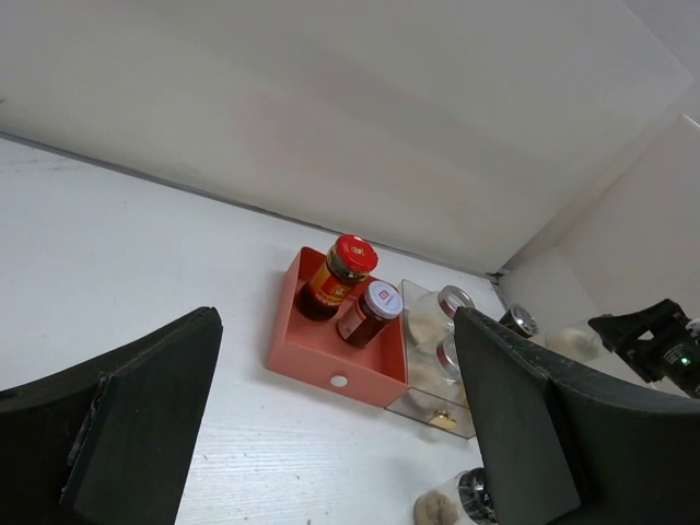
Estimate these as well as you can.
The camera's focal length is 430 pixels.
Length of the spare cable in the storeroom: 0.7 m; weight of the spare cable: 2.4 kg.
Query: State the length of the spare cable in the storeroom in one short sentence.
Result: The spare cable in the storeroom is 0.7 m long.
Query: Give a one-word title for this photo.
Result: Jars
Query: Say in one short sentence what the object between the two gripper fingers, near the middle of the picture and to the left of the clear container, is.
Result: It is an open, reddish box with a round white knob on its front.
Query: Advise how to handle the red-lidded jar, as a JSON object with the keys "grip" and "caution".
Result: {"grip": "hold it firmly around its sides", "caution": "keep it upright and avoid knocking the jar beside it"}
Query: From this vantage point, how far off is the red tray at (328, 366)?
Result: The camera is 54.1 cm from the red tray at (328, 366).
